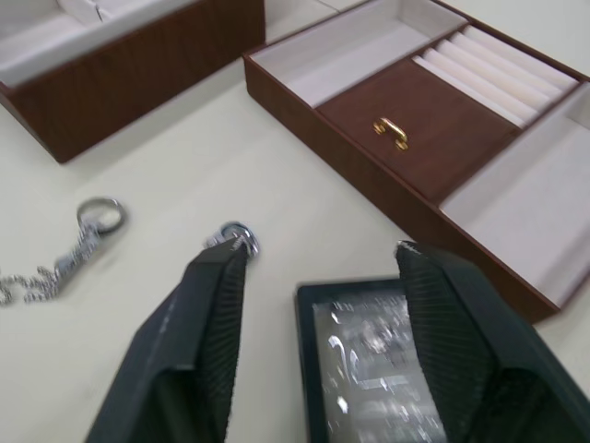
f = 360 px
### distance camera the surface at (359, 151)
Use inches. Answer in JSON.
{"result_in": 7.2}

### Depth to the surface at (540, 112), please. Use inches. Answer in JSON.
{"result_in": 8.1}

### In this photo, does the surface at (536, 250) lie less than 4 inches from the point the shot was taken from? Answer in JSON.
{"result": false}

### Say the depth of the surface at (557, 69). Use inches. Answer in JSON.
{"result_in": 8.8}

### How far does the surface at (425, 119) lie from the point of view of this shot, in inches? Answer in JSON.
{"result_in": 7.6}

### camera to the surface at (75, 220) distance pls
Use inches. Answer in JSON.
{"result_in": 7.4}

